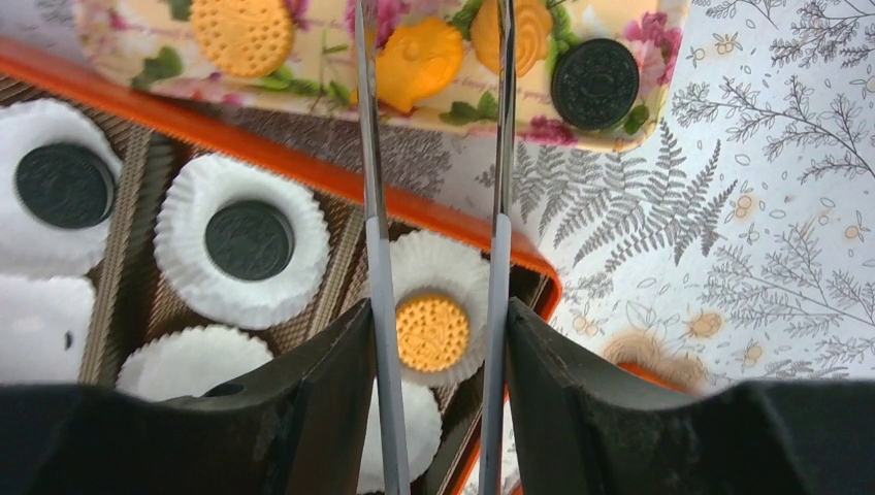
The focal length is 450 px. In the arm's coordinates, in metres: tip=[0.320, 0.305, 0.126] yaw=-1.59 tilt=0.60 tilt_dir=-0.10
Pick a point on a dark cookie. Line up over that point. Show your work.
Dark cookie: at (247, 236)
Where the gripper would land: (431, 235)
Error right in the image: about -0.101 m
Error up in the image: about 0.001 m
Image right, in the arm's axes = (cos(yaw), sin(yaw)) = (cos(-1.59), sin(-1.59)) = (-0.019, -1.000)
Image up, in the arm's axes = (-sin(yaw), cos(yaw)) = (1.000, -0.019)
Move = error right * image right + error up * image up = -0.101 * (-0.019, -1.000) + 0.001 * (1.000, -0.019) = (0.003, 0.101) m
New position = tip + move = (0.320, 0.305) + (0.003, 0.101) = (0.323, 0.406) m
Length of the move = sqrt(0.003^2 + 0.101^2) = 0.101 m
Lined up before moving (within 0.02 m)? 0.101 >= 0.02, so no
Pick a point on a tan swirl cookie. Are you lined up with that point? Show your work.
Tan swirl cookie: at (245, 28)
Where the gripper would land: (431, 235)
Error right in the image: about -0.089 m
Error up in the image: about 0.106 m
Image right, in the arm's axes = (cos(yaw), sin(yaw)) = (cos(-1.59), sin(-1.59)) = (-0.019, -1.000)
Image up, in the arm's axes = (-sin(yaw), cos(yaw)) = (1.000, -0.019)
Move = error right * image right + error up * image up = -0.089 * (-0.019, -1.000) + 0.106 * (1.000, -0.019) = (0.108, 0.087) m
New position = tip + move = (0.320, 0.305) + (0.108, 0.087) = (0.428, 0.392) m
Length of the move = sqrt(0.108^2 + 0.087^2) = 0.139 m
Lined up (within 0.02 m)? 0.139 >= 0.02, so no
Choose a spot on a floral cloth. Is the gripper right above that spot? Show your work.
Floral cloth: at (703, 231)
Where the gripper would land: (431, 235)
Error right in the image: about 0.171 m
Error up in the image: about -0.007 m
Image right, in the arm's axes = (cos(yaw), sin(yaw)) = (cos(-1.59), sin(-1.59)) = (-0.019, -1.000)
Image up, in the arm's axes = (-sin(yaw), cos(yaw)) = (1.000, -0.019)
Move = error right * image right + error up * image up = 0.171 * (-0.019, -1.000) + (-0.007) * (1.000, -0.019) = (-0.010, -0.171) m
New position = tip + move = (0.320, 0.305) + (-0.010, -0.171) = (0.310, 0.134) m
Length of the move = sqrt((-0.010)^2 + (-0.171)^2) = 0.171 m
Lined up (within 0.02 m)? 0.171 >= 0.02, so no
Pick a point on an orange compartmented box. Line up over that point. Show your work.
Orange compartmented box: at (140, 311)
Where the gripper would land: (431, 235)
Error right in the image: about -0.166 m
Error up in the image: about -0.040 m
Image right, in the arm's axes = (cos(yaw), sin(yaw)) = (cos(-1.59), sin(-1.59)) = (-0.019, -1.000)
Image up, in the arm's axes = (-sin(yaw), cos(yaw)) = (1.000, -0.019)
Move = error right * image right + error up * image up = -0.166 * (-0.019, -1.000) + (-0.040) * (1.000, -0.019) = (-0.037, 0.167) m
New position = tip + move = (0.320, 0.305) + (-0.037, 0.167) = (0.283, 0.472) m
Length of the move = sqrt((-0.037)^2 + 0.167^2) = 0.171 m
Lined up before moving (within 0.02 m)? 0.171 >= 0.02, so no
